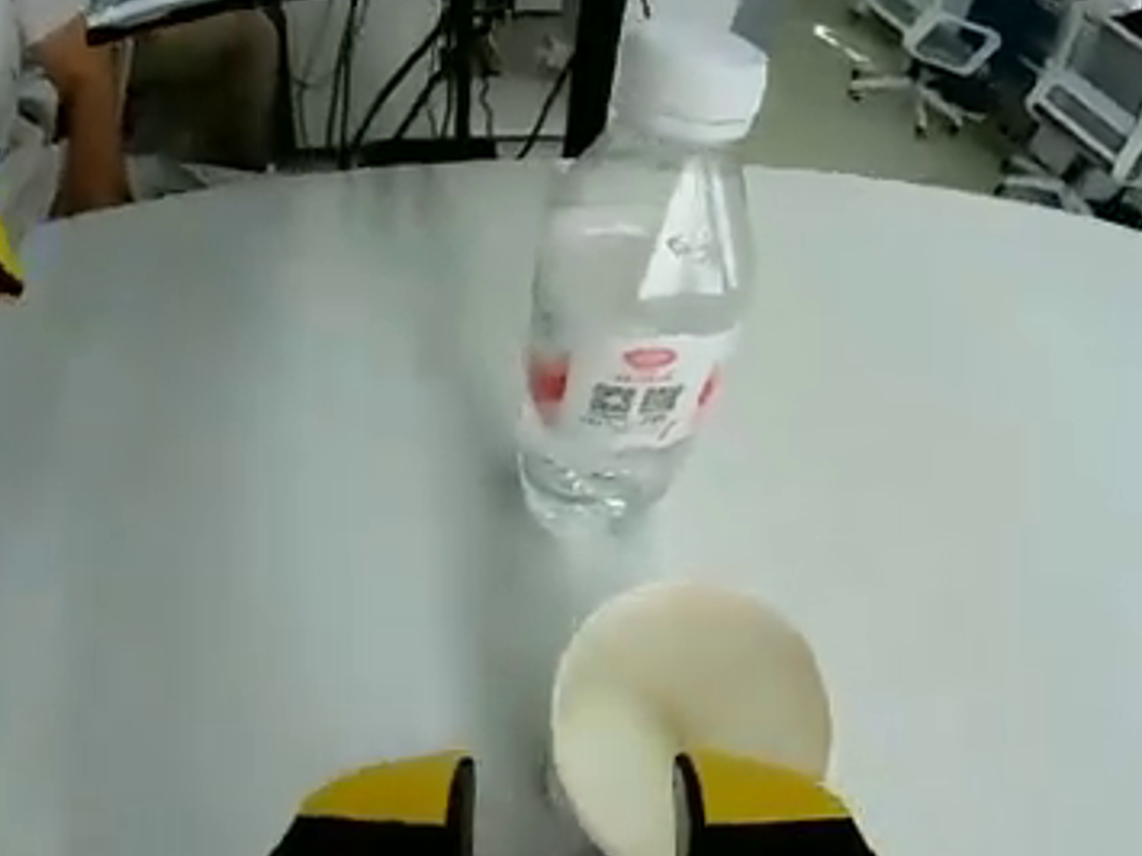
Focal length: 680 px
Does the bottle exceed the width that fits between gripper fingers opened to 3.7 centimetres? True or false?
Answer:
true
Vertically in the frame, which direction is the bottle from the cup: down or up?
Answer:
up
